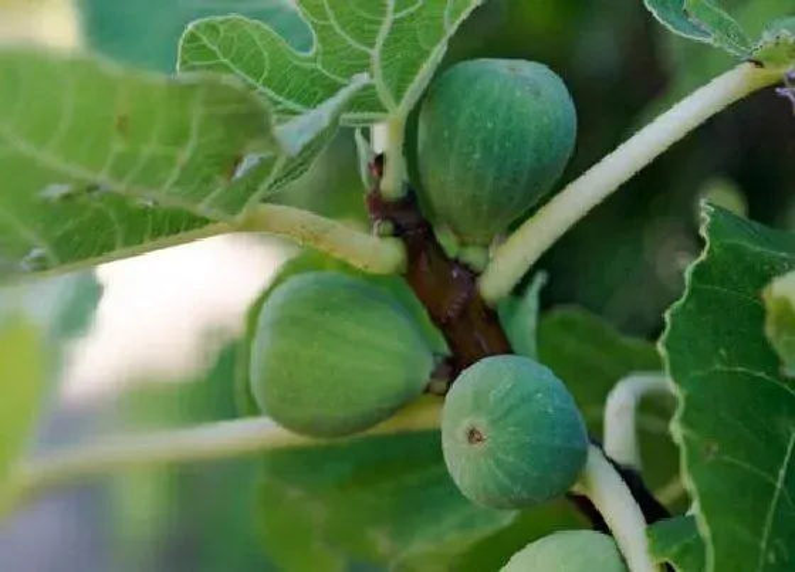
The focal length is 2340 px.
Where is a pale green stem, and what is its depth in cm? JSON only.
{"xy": [183, 449], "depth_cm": 58.6}
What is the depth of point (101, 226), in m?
0.502
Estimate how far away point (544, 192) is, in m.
0.552
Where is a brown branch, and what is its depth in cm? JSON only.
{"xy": [469, 315], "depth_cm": 54.5}
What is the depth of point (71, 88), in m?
0.460
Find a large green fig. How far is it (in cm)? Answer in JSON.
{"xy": [491, 144], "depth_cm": 53.4}
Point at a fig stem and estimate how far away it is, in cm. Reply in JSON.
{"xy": [615, 176], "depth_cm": 53.3}
